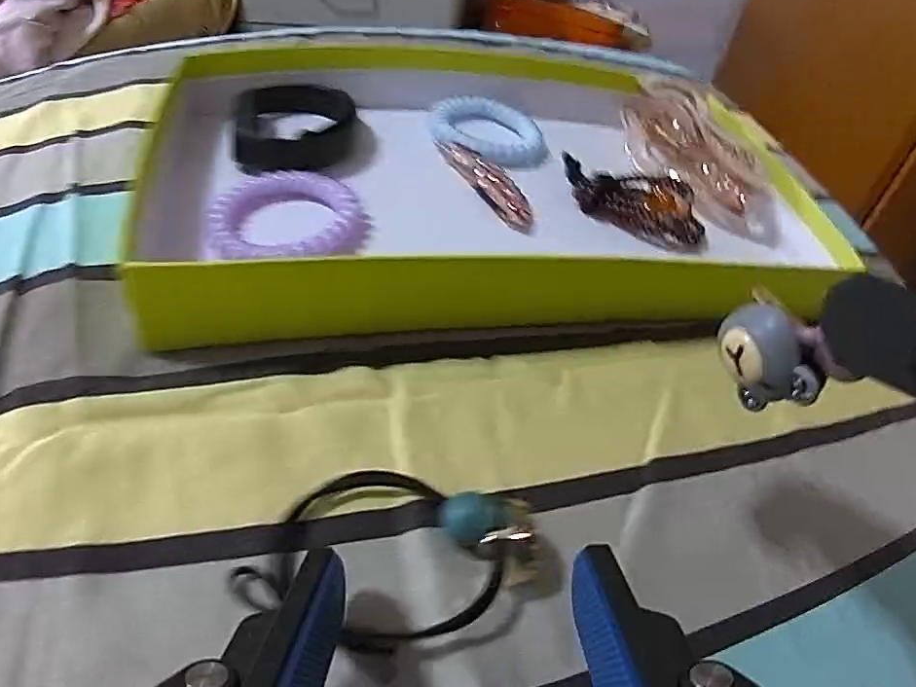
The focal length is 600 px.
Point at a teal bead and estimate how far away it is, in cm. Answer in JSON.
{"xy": [466, 517], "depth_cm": 13.9}
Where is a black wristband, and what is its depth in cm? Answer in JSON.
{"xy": [256, 148], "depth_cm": 20.0}
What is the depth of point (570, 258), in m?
0.164
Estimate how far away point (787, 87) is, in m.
0.848
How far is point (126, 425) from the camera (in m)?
0.144
